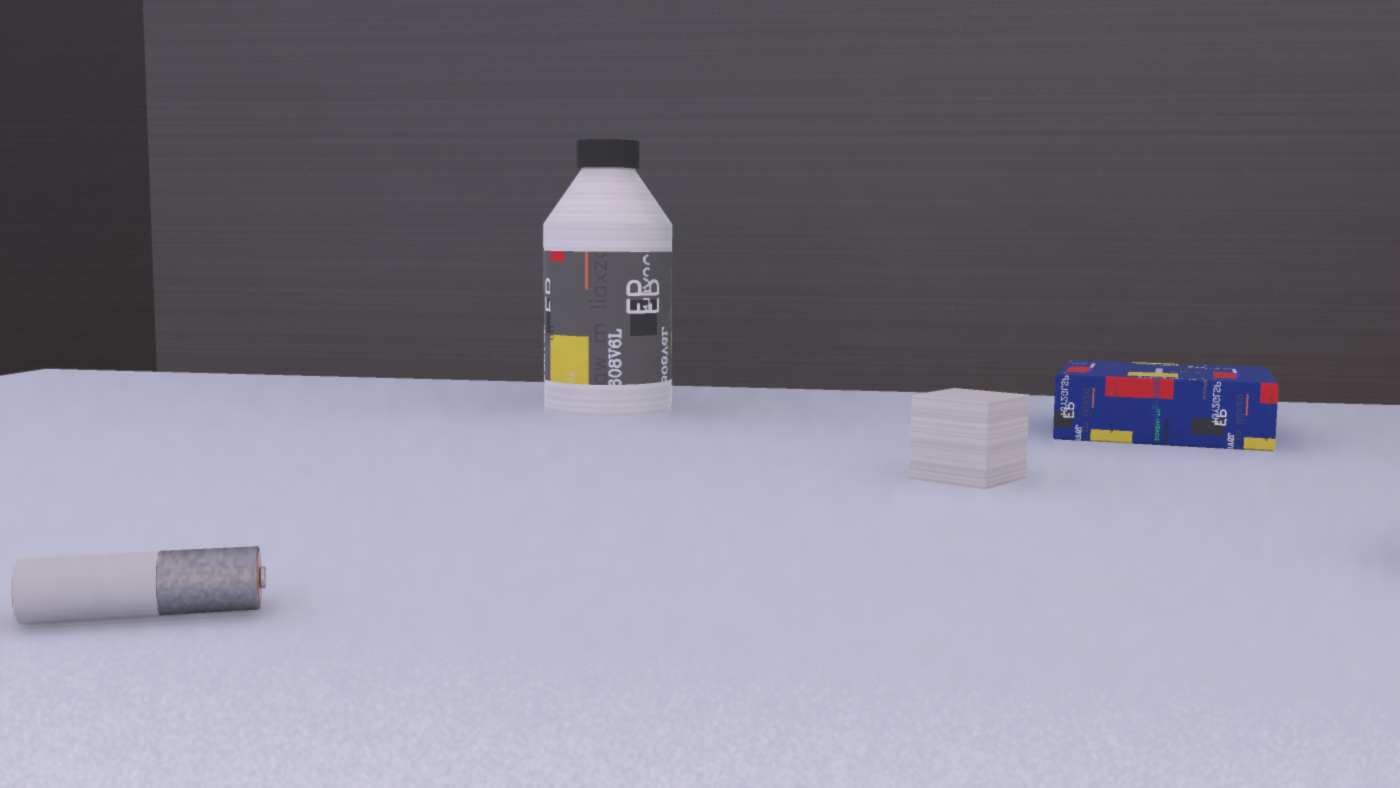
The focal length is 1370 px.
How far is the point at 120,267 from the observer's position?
1556mm

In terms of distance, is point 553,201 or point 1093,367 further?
point 553,201

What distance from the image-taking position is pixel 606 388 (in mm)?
636

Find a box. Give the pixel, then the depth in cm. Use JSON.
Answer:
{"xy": [1166, 404], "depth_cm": 56.2}

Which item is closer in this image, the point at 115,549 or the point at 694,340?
the point at 115,549

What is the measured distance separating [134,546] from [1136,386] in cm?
38.9

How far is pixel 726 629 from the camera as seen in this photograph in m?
0.297

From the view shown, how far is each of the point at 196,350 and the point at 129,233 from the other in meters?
0.665

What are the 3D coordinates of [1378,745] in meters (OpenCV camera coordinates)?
(0.115, 0.060, 0.232)

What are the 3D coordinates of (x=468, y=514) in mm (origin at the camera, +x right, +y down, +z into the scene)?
(-70, 37, 415)

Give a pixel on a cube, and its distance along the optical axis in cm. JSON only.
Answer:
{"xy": [969, 437], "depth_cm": 46.5}

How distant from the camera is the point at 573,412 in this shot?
64.1cm

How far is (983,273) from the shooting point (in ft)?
2.868

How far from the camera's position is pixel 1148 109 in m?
0.847

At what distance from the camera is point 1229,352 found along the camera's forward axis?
0.855 meters

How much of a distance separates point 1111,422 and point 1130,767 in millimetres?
366

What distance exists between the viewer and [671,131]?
2.942 feet

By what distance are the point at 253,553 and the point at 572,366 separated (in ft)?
1.113

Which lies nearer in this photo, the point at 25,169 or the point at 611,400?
the point at 611,400
